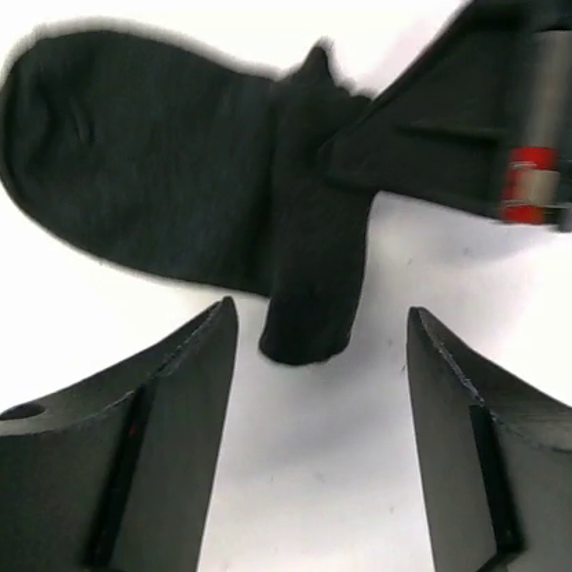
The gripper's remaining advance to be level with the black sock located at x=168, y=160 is 7.8 cm.
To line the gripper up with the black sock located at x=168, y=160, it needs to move 6.2 cm left.
